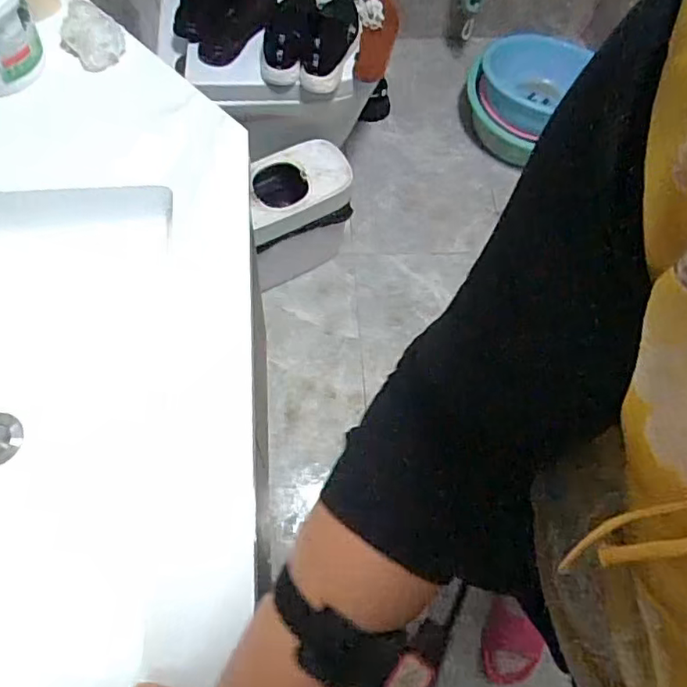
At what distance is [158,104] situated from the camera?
2.221 feet

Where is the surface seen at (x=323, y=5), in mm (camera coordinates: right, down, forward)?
(-42, -720, 1193)

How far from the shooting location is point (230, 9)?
1.118 m

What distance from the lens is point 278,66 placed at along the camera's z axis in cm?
110.1

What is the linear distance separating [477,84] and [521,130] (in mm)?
172

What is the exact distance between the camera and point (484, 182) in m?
1.629

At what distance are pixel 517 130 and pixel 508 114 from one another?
6.5 cm

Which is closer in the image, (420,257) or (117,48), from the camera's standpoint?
(117,48)

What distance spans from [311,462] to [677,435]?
1.161 metres

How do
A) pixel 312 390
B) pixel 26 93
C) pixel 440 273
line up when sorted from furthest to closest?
pixel 440 273 → pixel 312 390 → pixel 26 93

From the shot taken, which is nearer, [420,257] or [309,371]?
[309,371]

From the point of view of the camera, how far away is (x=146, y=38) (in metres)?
1.262

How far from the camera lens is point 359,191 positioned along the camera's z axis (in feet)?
5.204

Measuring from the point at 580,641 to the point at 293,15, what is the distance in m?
1.186

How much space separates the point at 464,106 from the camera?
5.270 feet

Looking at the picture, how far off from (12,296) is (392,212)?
1.122 meters

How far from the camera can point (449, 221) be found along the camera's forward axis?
159.7 centimetres

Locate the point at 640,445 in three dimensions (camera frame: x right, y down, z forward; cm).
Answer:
(10.1, 3.4, 21.8)

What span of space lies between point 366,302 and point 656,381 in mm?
1296

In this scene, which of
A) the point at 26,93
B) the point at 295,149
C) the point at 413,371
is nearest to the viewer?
the point at 413,371

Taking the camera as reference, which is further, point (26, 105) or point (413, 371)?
point (26, 105)

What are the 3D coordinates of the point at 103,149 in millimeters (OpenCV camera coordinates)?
(-298, -241, 688)

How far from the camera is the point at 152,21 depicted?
4.031ft
